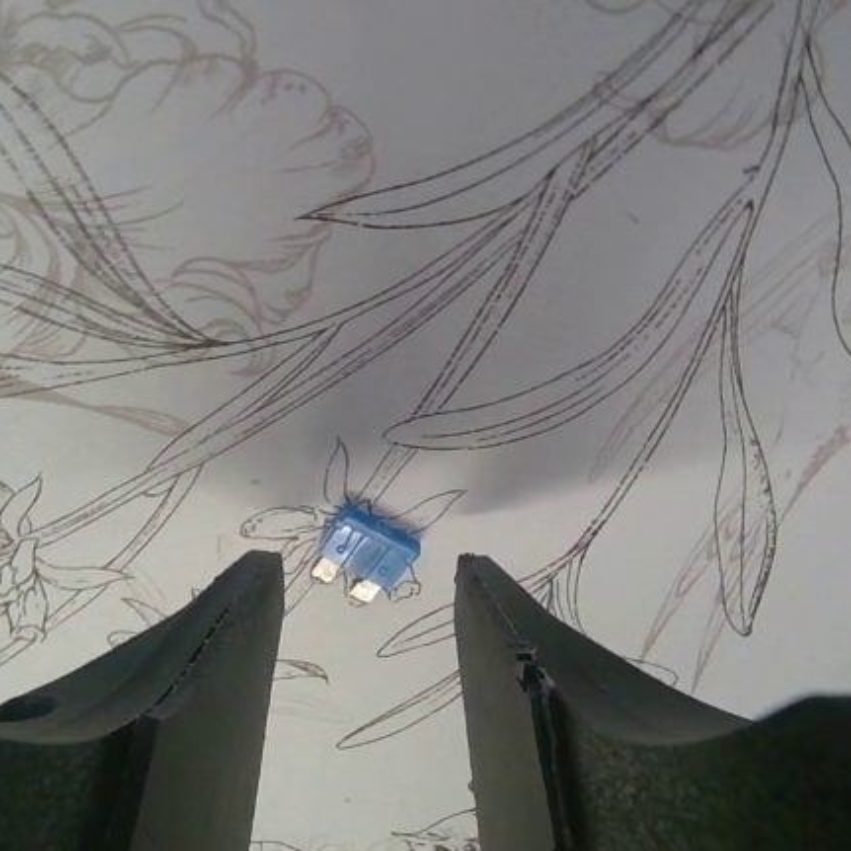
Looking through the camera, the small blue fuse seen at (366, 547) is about 6.4 inches away.
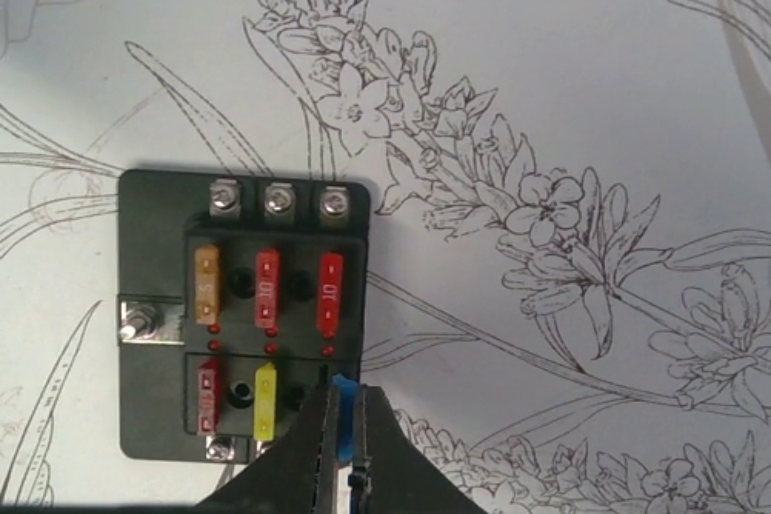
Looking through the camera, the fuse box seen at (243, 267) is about 6.1 inches away.
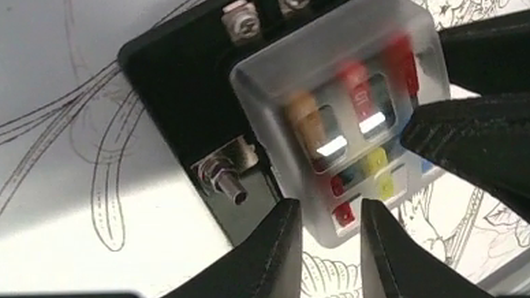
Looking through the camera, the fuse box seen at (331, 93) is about 5.0 inches away.
